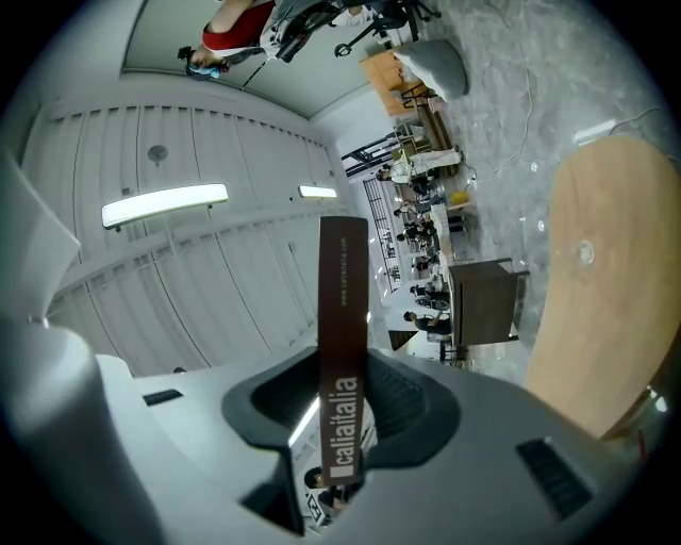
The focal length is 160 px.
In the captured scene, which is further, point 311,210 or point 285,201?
point 311,210

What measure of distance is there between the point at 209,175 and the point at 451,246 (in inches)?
131.15

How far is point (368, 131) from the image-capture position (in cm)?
317.1

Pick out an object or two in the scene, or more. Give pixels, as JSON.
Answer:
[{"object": "book", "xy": [344, 350]}, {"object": "wooden seat", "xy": [596, 286]}]

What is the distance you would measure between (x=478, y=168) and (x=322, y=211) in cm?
257.4

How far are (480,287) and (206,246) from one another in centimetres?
250.6

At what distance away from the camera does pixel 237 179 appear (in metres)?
1.645

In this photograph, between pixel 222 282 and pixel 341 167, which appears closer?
pixel 222 282

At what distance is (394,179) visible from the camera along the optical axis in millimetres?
2371

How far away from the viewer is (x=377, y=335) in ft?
14.183

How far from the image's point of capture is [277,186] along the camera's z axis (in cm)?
218.4

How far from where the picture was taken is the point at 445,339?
3.916 meters

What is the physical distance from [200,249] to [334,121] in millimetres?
3358

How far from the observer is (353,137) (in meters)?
3.362

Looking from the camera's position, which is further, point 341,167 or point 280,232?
point 341,167

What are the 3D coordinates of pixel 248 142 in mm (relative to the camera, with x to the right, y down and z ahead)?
(-1366, -1852, 1766)

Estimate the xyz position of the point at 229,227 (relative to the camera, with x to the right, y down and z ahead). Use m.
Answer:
(-1.212, -0.455, 1.482)

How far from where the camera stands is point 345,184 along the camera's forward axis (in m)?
3.751
